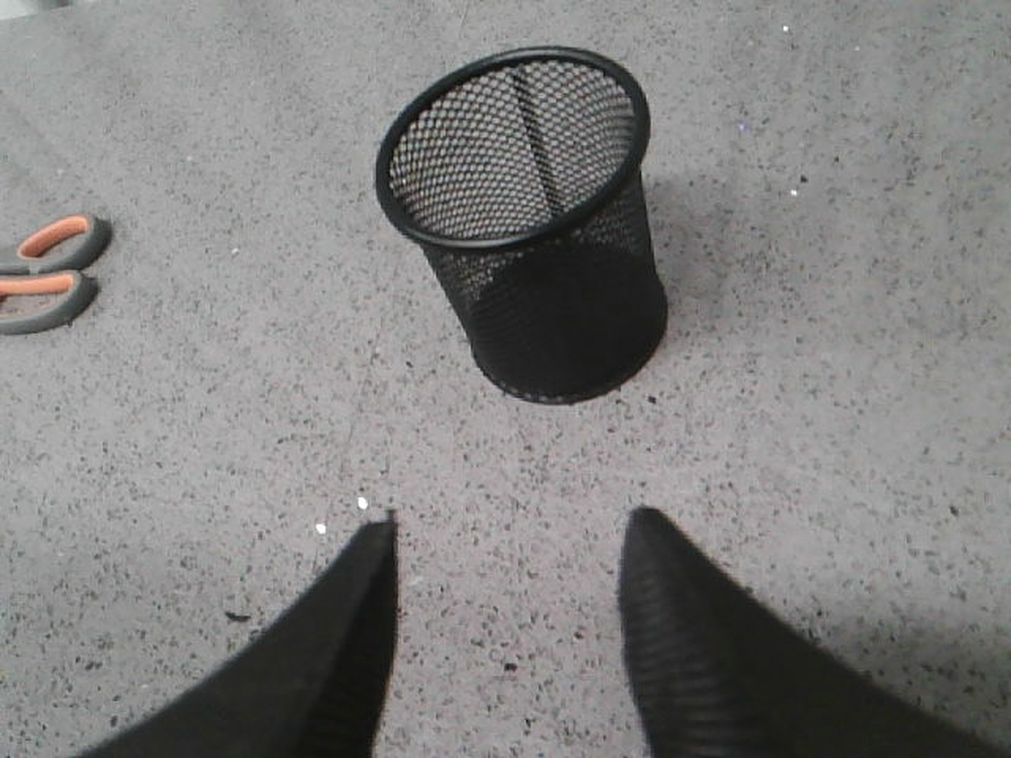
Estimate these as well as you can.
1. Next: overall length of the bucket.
126 mm
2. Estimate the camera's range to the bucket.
218 mm
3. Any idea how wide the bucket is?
80 mm
